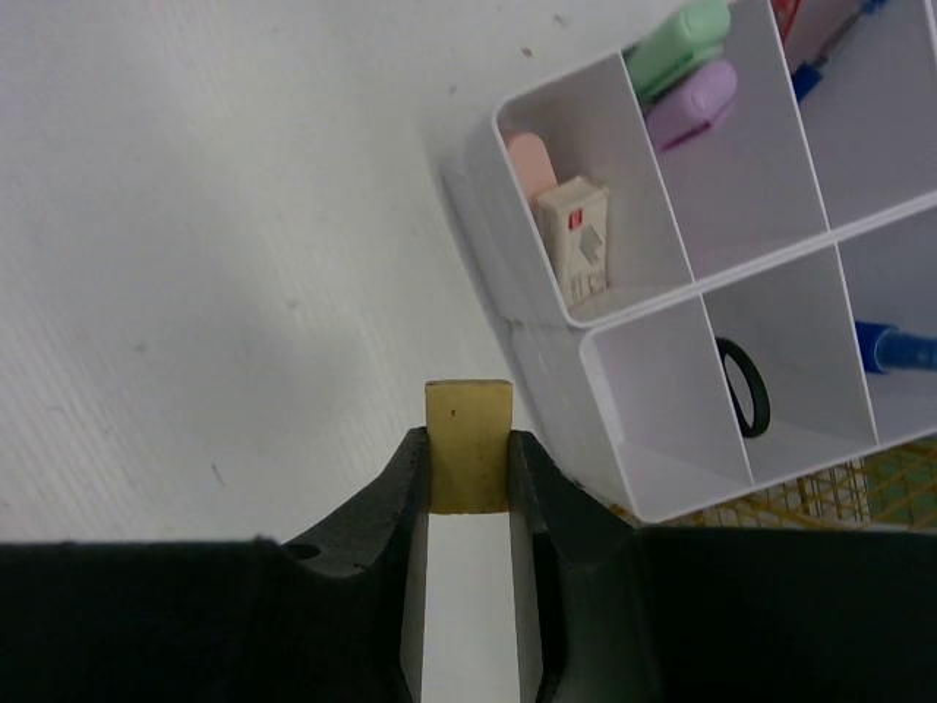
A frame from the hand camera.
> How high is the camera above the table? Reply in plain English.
It's 27.2 cm up.
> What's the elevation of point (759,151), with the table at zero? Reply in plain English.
It's 9.3 cm up.
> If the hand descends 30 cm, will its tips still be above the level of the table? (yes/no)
no
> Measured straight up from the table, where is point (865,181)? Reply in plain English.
Its height is 10.2 cm.
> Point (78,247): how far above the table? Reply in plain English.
It's 0.0 cm up.
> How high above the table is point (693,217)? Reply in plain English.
Its height is 4.9 cm.
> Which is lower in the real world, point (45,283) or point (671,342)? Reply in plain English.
It's point (45,283).
